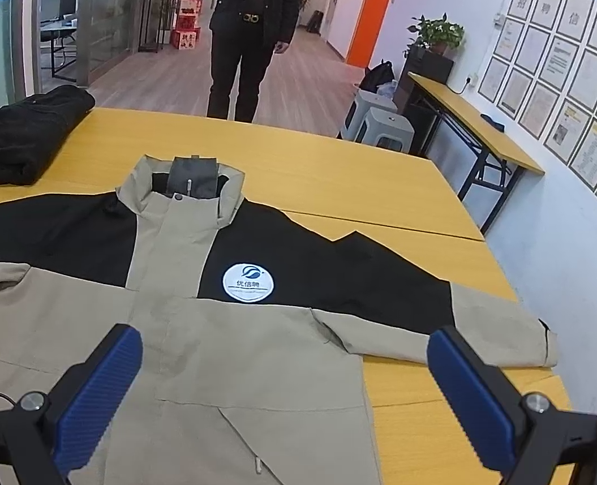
Prompt: What is the depth separation between point <364, 468> and point <81, 157>, the farther of the two? Reply in plain English.
Response: by 317 mm

Prompt: Tell me the distance from the viewpoint to point <486, 278>. Reply in plain English.
Response: Depth: 696 mm.

Prompt: Find the distance between point <454, 171> and the camera. Reply in plain English.
Response: 2427 mm or so.

Prompt: What's the distance from my viewpoint to point <38, 20>? Reply in plain English.
Response: Close to 1464 mm.

Prompt: Work out how far point <181, 329> is from the camera's viewpoint. Reply in plain English.
Response: Roughly 435 mm.

